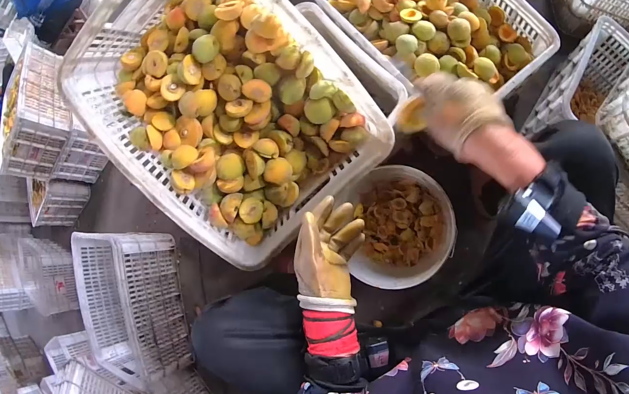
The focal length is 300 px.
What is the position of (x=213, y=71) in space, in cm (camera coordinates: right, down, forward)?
(-18.0, -20.8, 46.2)

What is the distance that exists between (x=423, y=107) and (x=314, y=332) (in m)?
0.316

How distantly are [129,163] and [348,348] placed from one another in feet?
1.426

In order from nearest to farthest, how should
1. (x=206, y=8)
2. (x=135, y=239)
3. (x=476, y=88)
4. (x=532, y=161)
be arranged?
(x=532, y=161), (x=476, y=88), (x=206, y=8), (x=135, y=239)

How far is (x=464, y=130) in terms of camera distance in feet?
0.917

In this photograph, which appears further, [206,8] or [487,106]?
[206,8]

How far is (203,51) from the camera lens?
1.429 ft

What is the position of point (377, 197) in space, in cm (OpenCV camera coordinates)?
(15.6, 0.1, 73.5)

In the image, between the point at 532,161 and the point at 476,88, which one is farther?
the point at 476,88

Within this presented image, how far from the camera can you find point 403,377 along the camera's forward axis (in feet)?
0.986

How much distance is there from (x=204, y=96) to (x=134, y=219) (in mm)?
894

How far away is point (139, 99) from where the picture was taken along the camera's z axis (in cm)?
47.1

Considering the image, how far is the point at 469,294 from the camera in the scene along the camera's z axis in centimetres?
39.3

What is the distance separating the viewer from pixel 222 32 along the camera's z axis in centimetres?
44.4

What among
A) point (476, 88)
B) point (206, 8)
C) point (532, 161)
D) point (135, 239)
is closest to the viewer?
point (532, 161)

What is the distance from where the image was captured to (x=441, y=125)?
30.9cm

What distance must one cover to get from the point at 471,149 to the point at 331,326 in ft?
0.889

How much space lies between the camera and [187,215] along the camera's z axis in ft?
1.581

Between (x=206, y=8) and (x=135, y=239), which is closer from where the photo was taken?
(x=206, y=8)

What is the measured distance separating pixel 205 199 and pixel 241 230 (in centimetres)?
8.8

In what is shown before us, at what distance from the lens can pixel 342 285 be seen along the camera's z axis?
15.22 inches

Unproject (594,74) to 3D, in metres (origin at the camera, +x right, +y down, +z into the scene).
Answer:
(0.799, -0.341, 0.522)

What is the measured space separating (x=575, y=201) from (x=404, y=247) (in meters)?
0.487
